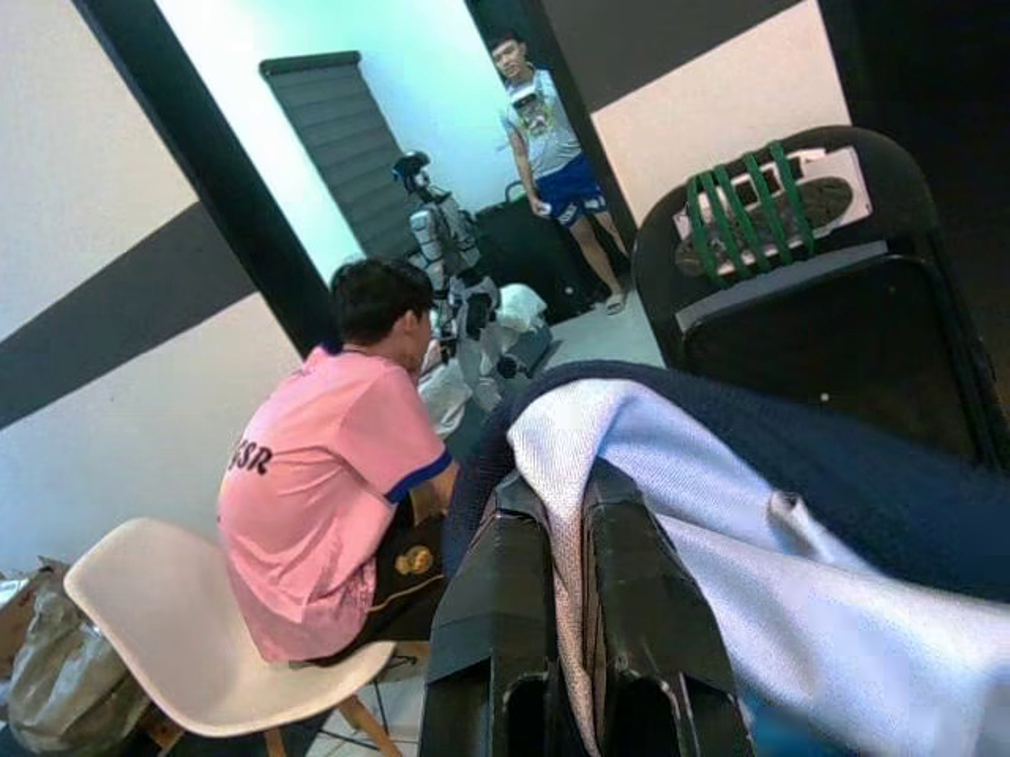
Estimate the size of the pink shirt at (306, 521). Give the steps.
Real size ≈ 48.5 cm
Edge pixels: (250, 627), (392, 363)
Size in pixels = √((392 − 250)² + (627 − 363)²) = 300 px
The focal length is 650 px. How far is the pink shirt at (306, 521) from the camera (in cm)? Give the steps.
Depth = focal length × real size ÷ size in pixels = 650 × 48.5 ÷ 300 = 105.1 cm
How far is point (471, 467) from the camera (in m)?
0.121
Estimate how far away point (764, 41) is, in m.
0.858
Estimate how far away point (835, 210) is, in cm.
87.9
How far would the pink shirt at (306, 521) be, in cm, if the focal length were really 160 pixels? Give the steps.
Depth = focal length × real size ÷ size in pixels = 160 × 48.5 ÷ 300 = 25.9 cm
